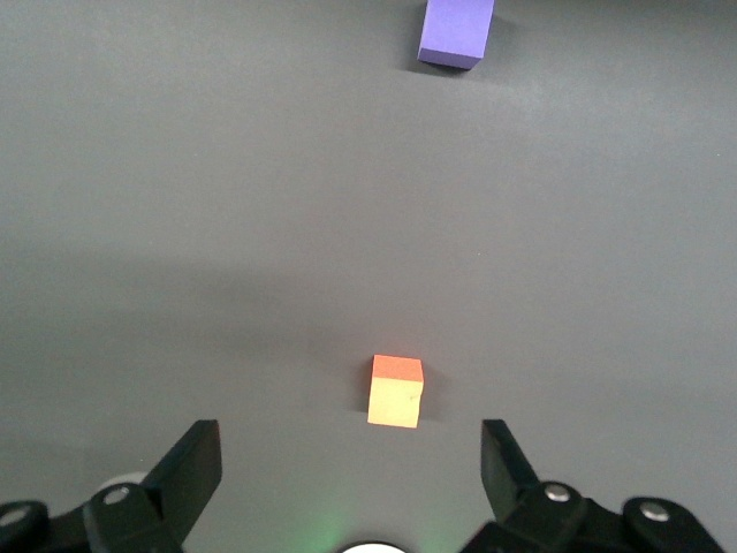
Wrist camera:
Query: what depth is pixel (122, 515) at
Measure in inches. Just the number.
Result: 4.0
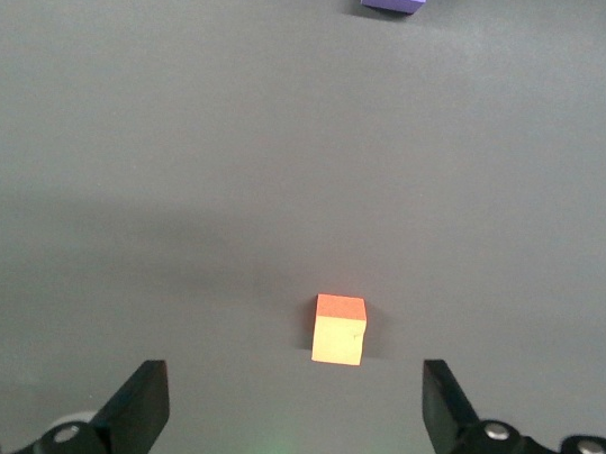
Query: what depth is pixel (121, 233) at
Measure in inches. Just the number.
Result: 22.4
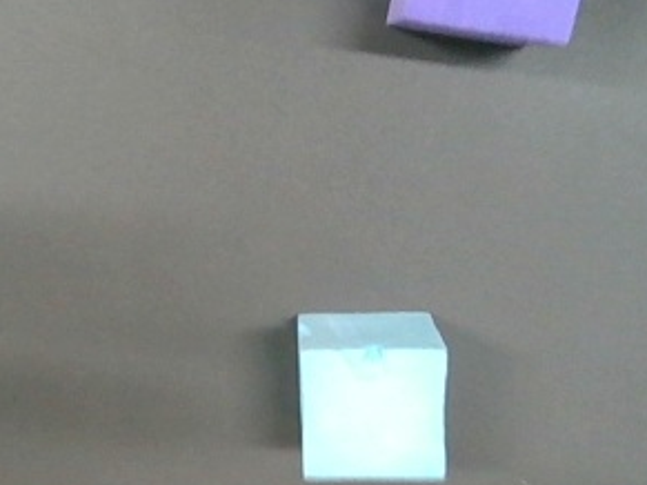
Query: what depth is pixel (534, 377) at
Measure in inches. Just the number.
Result: 16.9
